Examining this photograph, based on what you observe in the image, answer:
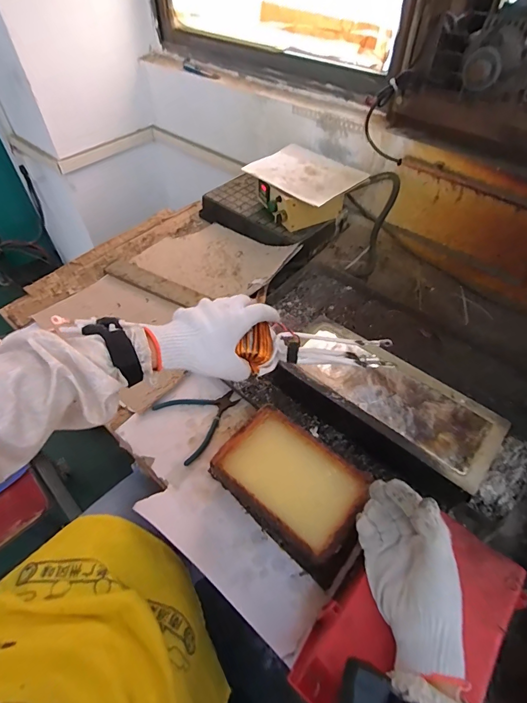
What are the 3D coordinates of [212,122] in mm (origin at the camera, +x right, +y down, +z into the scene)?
(-182, -812, 1327)

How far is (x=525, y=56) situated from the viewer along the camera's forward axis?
0.714m

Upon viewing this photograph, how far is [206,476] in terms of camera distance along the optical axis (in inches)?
23.26

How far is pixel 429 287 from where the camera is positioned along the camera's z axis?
0.894 metres

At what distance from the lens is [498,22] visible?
0.717 meters

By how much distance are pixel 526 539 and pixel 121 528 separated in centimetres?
58.3

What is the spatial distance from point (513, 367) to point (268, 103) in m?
0.963

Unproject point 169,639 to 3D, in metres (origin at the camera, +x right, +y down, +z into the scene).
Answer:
(-0.123, 0.377, 0.489)

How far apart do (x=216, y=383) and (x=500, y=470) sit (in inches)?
18.20

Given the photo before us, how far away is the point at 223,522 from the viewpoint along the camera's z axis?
548 millimetres

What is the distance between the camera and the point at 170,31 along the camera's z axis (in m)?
1.263

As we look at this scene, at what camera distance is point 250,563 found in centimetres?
51.3

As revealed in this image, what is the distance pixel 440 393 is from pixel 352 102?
0.785 metres

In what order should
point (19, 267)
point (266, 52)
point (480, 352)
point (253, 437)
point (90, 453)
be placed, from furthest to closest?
point (19, 267)
point (90, 453)
point (266, 52)
point (480, 352)
point (253, 437)

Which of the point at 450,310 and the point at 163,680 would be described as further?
the point at 450,310

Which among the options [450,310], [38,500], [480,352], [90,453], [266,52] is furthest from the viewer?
[90,453]

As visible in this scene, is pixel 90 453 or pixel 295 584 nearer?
pixel 295 584

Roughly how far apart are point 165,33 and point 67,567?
1580 mm

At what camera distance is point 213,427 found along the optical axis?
64.6 cm

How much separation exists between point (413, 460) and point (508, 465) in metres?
0.120

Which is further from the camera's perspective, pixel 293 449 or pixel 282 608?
pixel 293 449

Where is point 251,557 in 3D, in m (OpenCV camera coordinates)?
(-0.017, 0.286, 0.518)

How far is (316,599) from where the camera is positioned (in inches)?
19.03
